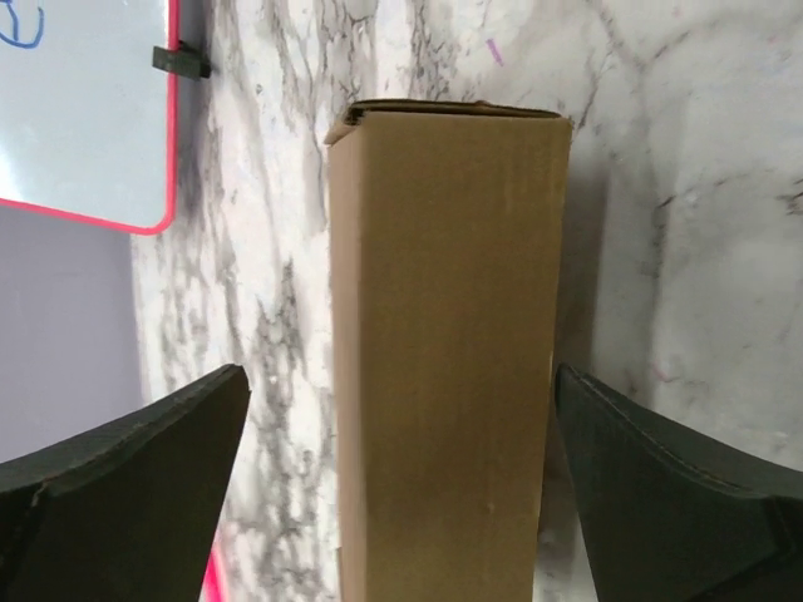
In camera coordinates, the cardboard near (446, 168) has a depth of 0.120 metres.
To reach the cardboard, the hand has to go right.
